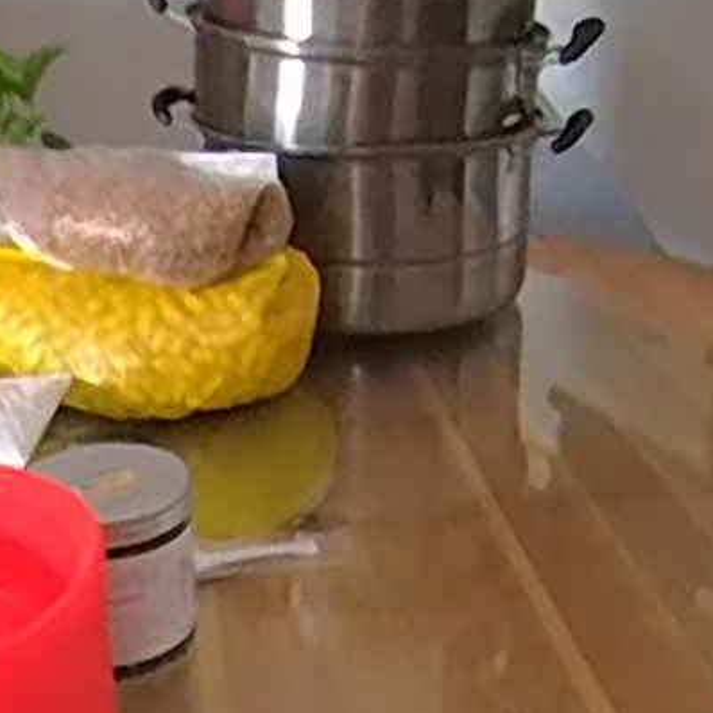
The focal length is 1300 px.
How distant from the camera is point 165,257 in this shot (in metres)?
0.856

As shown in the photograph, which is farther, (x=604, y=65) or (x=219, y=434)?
(x=604, y=65)

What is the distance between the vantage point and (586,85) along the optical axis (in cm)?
144.6

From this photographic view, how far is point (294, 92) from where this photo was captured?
1.024m

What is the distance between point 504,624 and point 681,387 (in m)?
0.435

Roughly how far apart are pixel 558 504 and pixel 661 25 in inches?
26.85

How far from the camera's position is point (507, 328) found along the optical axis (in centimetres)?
113.2

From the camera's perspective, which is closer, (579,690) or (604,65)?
(579,690)

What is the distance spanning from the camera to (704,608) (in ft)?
2.364

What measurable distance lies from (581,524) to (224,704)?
10.79 inches

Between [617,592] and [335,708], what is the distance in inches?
7.64

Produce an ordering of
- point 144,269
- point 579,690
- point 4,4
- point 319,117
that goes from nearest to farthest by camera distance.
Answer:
point 579,690
point 144,269
point 319,117
point 4,4

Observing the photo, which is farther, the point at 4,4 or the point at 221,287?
the point at 4,4

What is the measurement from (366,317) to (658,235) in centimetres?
53.6

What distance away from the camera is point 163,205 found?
0.849 metres

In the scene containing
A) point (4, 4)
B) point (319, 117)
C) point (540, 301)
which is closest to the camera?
point (319, 117)

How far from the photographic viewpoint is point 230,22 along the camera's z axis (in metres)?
1.031

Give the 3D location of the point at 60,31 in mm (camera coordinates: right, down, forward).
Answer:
(-395, -433, 1729)

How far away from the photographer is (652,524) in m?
0.815

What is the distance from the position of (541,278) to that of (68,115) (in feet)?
2.798

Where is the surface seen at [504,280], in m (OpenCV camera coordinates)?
(0.125, -0.064, 1.096)

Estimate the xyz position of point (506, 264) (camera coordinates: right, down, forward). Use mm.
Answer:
(126, -78, 1091)

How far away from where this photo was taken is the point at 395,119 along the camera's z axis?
1.031 metres
